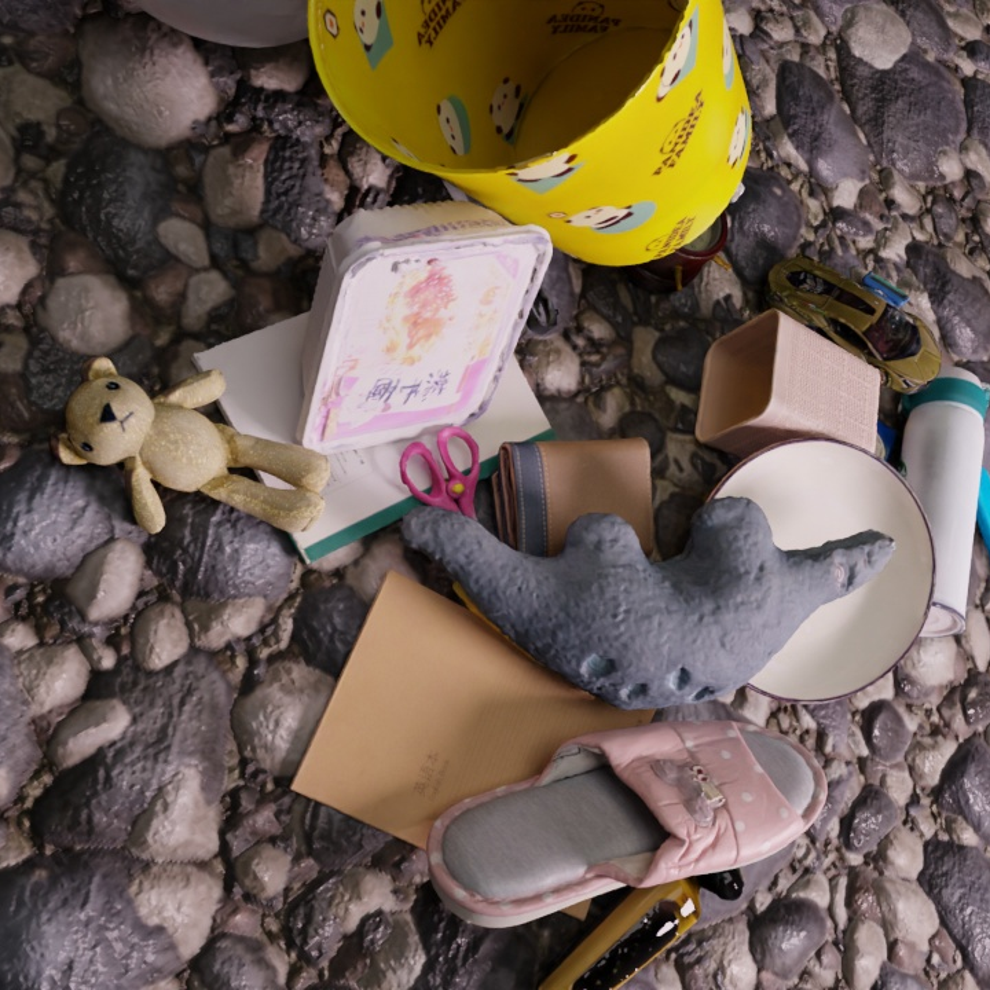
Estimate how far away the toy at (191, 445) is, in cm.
73.4
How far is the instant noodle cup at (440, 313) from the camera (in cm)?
76.5
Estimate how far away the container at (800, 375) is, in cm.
95.8
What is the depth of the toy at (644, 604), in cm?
82.9
